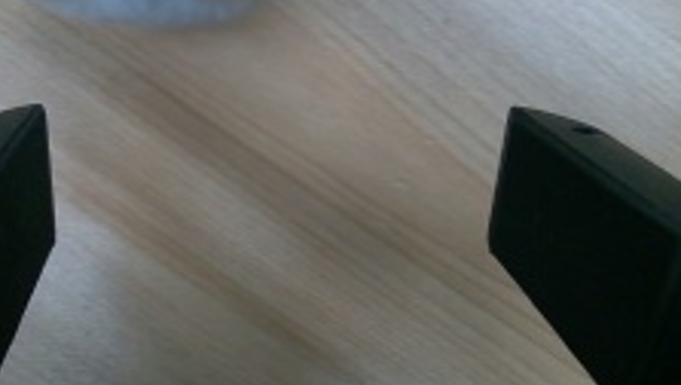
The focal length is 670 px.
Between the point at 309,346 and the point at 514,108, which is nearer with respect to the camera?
the point at 514,108

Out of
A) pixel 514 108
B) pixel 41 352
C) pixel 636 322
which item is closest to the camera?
pixel 636 322

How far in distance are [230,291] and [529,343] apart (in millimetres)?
60

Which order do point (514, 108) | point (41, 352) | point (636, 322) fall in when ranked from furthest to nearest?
point (41, 352) > point (514, 108) > point (636, 322)

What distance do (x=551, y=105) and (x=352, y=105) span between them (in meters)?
0.04

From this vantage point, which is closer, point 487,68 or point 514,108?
point 514,108

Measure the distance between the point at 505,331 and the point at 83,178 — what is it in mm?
88

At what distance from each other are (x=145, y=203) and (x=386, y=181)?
0.05m

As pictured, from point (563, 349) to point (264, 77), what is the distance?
80mm

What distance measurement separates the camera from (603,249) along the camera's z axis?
0.273 feet

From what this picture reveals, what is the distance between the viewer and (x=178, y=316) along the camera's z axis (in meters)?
0.13

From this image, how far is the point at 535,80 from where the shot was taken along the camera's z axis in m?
0.14

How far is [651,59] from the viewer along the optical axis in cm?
13.9

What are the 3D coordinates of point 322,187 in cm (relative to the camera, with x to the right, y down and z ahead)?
(-0.4, -0.1, 13.1)

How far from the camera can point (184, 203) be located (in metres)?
0.13

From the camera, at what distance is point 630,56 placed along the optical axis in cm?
13.8

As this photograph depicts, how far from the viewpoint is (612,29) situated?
136mm

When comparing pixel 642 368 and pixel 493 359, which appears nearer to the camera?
pixel 642 368

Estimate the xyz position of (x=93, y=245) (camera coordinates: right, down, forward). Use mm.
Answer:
(-48, 11, 125)

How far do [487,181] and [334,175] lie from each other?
0.098 feet

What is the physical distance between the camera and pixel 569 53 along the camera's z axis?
136mm

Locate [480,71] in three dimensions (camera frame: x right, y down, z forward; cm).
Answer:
(2.6, -2.4, 13.3)

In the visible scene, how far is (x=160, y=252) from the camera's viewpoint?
0.13 metres
